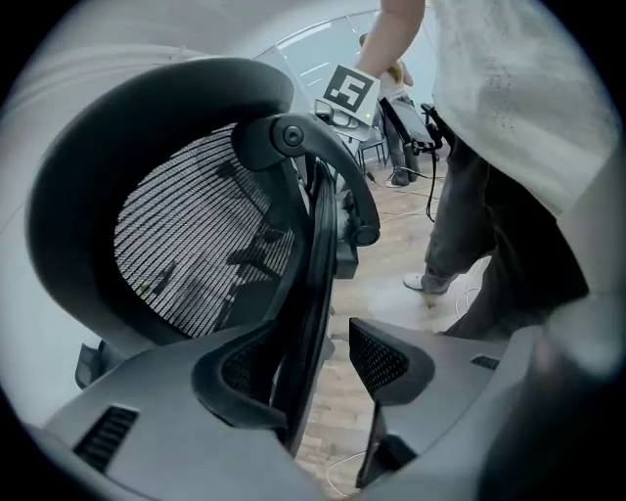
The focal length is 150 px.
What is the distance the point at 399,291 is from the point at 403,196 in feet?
4.092

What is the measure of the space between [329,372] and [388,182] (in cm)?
238.1

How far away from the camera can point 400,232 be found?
134.8cm

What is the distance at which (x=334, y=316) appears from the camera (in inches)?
44.94

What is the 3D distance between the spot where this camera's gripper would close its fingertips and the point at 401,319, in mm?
1099

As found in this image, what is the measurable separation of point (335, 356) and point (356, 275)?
0.692 meters

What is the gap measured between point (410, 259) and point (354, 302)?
23.79 inches

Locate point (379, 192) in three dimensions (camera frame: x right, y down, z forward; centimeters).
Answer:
(88.5, -78.5, 189.2)

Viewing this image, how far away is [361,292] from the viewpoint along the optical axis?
3.851 ft

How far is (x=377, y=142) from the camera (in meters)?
2.176

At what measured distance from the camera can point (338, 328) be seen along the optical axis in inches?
41.92

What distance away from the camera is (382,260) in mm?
1257

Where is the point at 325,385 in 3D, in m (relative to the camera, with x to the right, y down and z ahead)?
(0.069, 0.974, 0.827)

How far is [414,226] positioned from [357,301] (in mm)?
939

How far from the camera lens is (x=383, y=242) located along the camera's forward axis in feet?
4.490

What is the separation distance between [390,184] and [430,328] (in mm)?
1874

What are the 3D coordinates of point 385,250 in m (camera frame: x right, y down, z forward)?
(0.657, 0.024, 1.302)

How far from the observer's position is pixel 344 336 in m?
1.009

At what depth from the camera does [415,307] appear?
90.8cm
